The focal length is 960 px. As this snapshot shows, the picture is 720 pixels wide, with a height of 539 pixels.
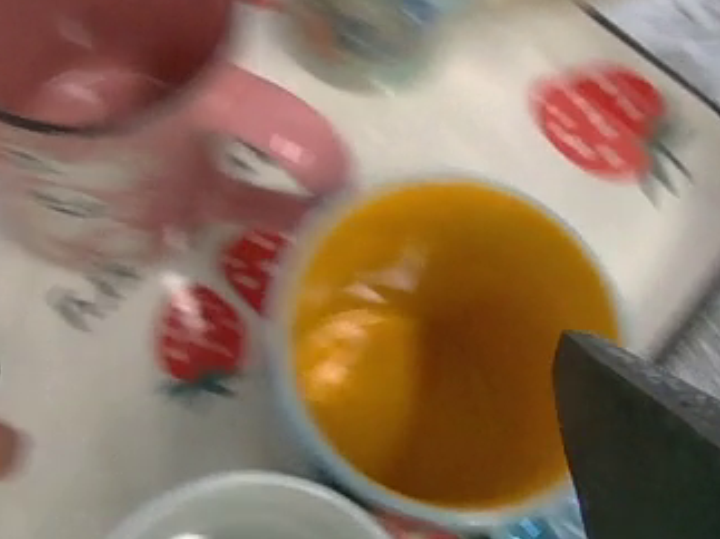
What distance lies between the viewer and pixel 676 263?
369 mm

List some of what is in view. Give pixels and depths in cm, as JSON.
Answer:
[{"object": "strawberry tray", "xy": [672, 165], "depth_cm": 38.2}]

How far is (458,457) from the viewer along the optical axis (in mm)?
319

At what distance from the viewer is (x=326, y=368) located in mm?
329

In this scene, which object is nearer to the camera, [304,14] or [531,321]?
[531,321]

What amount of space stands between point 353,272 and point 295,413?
8.3cm

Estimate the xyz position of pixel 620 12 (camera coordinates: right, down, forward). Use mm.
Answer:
(109, -109, 409)

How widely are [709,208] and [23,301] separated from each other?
0.258 meters

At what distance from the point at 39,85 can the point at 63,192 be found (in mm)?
80

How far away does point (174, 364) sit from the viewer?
330 millimetres

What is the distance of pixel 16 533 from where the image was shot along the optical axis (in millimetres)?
304

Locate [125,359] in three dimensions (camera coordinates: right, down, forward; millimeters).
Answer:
(-81, 31, 328)

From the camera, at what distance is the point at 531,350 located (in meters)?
0.287

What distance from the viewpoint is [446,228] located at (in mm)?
265

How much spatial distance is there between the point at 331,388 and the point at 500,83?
0.472ft

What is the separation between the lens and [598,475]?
0.132 metres

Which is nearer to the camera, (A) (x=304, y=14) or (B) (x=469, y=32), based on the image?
(A) (x=304, y=14)

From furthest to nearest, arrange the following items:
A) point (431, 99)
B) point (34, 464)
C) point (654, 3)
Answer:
1. point (654, 3)
2. point (431, 99)
3. point (34, 464)
